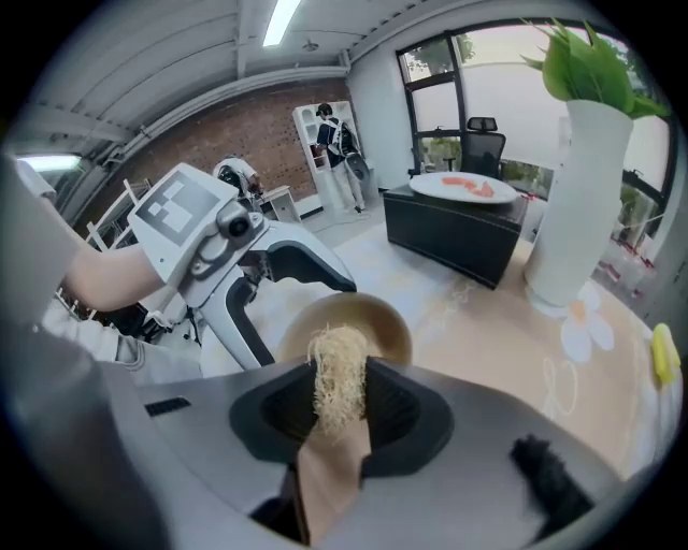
- Find the distance between point (404, 250) and the camera. No need to be exact.
- 282mm
- I need to know: is point (353, 286) over 300mm from the camera? (Y/N)
- N
- What's the camera's distance to point (229, 208)? No need to be exact.
- 112mm
- What depth does the camera see point (424, 160) at? No need to be exact.
- 2415mm
- distance from point (416, 169) to point (424, 160)? No need to be exact.
- 235mm
- Quick check: how far is point (278, 303) from point (353, 286)? No need to be exact.
- 158mm
- Next, the distance between point (404, 250) and point (229, 208). No need to be exact.
- 265mm
- Please report the distance between the lens and point (416, 169). No need to be exact.
- 2485mm
